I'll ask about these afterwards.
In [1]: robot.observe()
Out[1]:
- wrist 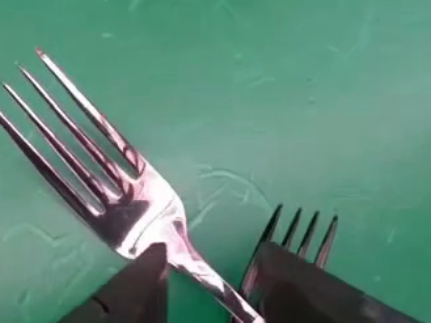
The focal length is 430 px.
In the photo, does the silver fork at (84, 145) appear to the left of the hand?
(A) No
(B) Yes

B

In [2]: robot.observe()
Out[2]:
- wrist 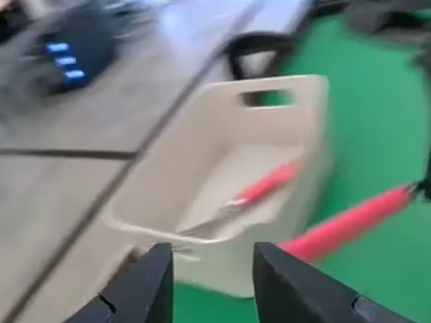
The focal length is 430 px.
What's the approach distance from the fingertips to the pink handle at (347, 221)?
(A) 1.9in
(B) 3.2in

B

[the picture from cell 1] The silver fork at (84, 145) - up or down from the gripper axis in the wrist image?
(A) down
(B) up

B

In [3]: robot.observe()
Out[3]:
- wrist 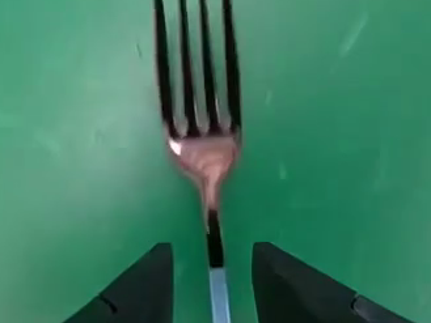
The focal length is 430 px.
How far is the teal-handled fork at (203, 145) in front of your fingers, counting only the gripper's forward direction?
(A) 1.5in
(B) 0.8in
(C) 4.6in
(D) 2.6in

B

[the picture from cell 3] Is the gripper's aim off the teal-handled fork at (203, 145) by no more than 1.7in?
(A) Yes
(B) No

A

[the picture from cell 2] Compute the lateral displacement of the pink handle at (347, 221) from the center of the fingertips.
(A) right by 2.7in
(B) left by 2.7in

A

